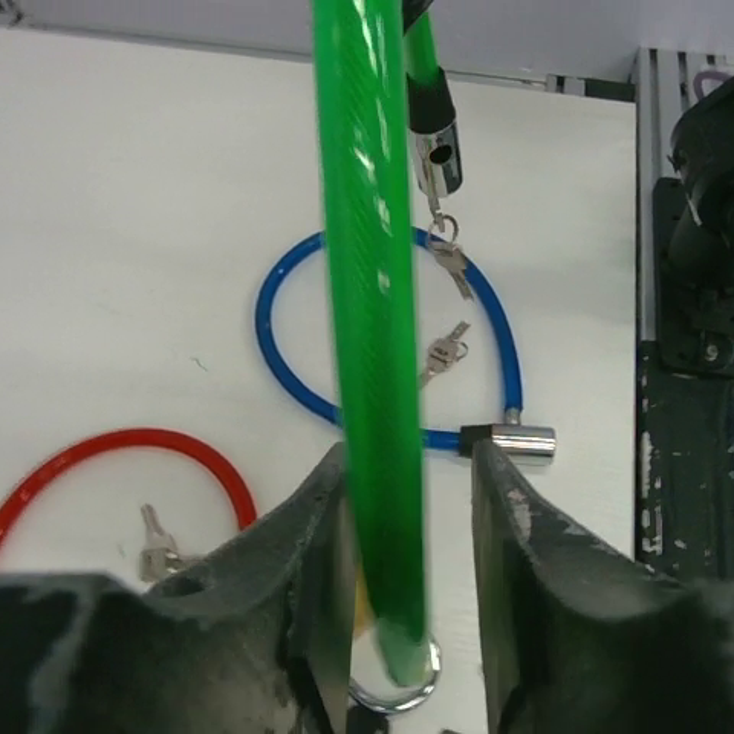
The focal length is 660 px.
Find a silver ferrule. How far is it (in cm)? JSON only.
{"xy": [436, 146], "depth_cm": 27.8}
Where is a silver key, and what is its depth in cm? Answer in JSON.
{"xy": [445, 352], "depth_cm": 47.6}
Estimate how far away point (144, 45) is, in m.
0.68
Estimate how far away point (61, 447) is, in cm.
43.3
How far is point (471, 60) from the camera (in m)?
0.73
